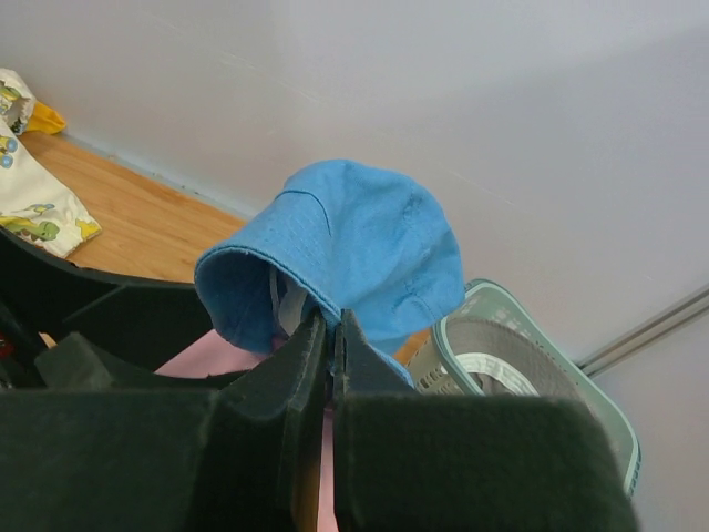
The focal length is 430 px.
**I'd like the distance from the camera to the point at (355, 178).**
17.3 cm

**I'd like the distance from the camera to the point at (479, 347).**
65.1 cm

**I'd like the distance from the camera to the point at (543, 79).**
55.1 cm

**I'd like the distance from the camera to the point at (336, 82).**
58.6 cm

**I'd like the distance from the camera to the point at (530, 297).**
81.0 cm

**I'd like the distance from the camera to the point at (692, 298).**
75.2 cm

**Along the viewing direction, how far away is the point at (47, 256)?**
16.4 cm

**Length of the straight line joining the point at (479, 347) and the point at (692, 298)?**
42.7 cm

